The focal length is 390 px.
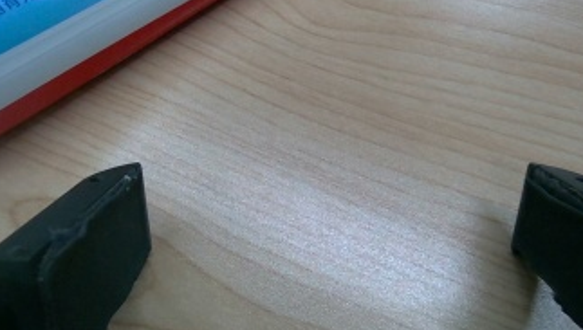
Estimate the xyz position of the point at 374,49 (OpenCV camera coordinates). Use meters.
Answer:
(0.027, -0.038, 0.127)

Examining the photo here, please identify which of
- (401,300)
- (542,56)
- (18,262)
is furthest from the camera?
(542,56)

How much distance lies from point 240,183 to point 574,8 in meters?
0.131

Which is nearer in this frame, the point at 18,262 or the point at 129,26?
the point at 18,262

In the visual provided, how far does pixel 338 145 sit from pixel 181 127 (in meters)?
0.046

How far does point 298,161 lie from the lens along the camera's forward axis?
0.363 feet

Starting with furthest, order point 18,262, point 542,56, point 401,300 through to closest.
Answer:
point 542,56
point 401,300
point 18,262

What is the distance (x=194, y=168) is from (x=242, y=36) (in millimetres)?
50

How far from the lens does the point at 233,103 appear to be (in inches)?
4.70

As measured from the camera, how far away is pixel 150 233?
0.336 feet

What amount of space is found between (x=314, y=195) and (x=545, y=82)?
0.083 meters

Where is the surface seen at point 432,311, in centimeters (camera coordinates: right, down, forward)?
(3.4, 3.5, 9.4)

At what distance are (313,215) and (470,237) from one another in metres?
0.041

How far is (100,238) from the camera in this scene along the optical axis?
0.223 ft

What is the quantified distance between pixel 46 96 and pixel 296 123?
0.070 metres

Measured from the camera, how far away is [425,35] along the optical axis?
0.130m

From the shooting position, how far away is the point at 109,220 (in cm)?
7.1

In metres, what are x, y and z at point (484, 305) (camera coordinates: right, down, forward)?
(0.046, 0.034, 0.094)

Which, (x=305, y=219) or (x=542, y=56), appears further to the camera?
(x=542, y=56)

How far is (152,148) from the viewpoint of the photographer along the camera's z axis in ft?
0.371

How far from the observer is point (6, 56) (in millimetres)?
95

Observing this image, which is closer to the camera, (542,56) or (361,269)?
(361,269)

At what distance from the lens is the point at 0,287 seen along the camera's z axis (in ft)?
0.181
